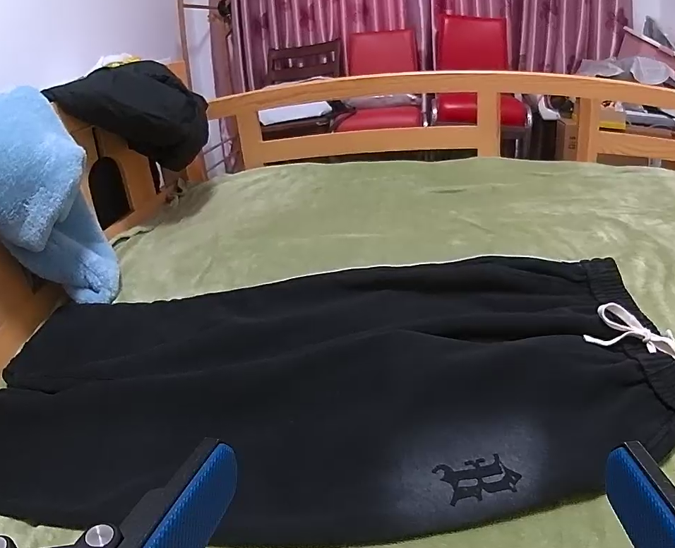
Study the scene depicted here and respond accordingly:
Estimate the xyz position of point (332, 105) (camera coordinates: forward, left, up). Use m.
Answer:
(1.983, 0.050, 0.802)

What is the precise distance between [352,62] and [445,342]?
208.7 cm

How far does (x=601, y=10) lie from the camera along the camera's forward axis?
1.814 metres

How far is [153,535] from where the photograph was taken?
7.1 cm

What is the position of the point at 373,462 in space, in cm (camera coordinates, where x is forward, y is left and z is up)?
(36.0, -2.8, -16.5)

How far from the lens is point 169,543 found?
7.3cm

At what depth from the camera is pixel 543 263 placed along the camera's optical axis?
556mm

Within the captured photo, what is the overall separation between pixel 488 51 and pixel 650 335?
1.981 meters

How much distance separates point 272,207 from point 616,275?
0.737 meters

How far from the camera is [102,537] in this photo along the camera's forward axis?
0.224ft

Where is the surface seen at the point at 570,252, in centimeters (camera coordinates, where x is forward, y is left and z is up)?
(65.3, -38.3, 4.3)

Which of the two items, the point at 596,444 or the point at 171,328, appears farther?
the point at 171,328

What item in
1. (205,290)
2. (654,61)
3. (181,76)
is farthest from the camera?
(654,61)

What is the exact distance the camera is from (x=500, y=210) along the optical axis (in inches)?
32.54

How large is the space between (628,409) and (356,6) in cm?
240.1

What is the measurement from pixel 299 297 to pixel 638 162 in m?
1.042

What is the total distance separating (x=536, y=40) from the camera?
6.591 ft

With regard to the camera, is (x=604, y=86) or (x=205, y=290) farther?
(x=604, y=86)

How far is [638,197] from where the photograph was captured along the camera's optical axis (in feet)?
2.693

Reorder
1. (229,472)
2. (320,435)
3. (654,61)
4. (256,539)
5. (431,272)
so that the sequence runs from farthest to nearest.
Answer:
(654,61) → (431,272) → (320,435) → (256,539) → (229,472)

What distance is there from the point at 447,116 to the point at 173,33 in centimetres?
150.4

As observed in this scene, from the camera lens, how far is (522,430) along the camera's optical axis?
0.358 meters
